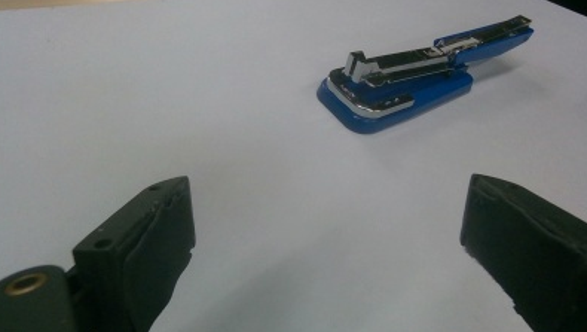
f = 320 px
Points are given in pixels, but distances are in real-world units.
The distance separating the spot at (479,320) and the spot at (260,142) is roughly 14.7 cm.
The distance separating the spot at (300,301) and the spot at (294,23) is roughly 26.7 cm.
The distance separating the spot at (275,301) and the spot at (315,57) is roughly 20.8 cm.
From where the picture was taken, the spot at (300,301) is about 13.9 cm away.
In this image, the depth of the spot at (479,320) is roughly 14.3 cm.
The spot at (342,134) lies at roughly 21.6 cm from the camera.
